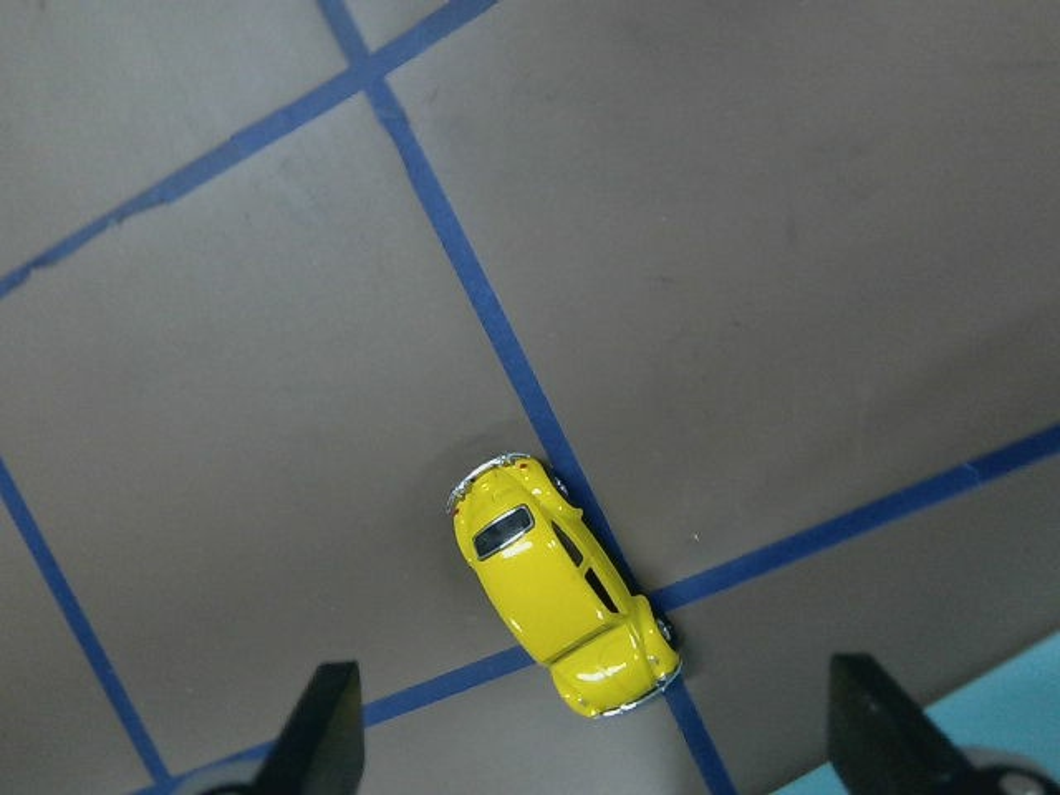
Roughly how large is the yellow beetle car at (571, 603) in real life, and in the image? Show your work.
True size ~ 10.8 cm
Edge pixels: (472, 473), (644, 699)
Size in pixels = sqrt((644 - 472)**2 + (699 - 473)**2) = 284 px
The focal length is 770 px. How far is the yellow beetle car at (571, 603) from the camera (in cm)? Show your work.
Depth = focal length * true size / size in pixels = 770 * 10.8 / 284 = 29.3 cm
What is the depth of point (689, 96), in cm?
28.0
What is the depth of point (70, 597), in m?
0.35
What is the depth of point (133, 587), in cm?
34.6
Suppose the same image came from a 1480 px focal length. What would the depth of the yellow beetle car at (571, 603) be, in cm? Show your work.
Depth = focal length * true size / size in pixels = 1480 * 10.8 / 284 = 56.3 cm
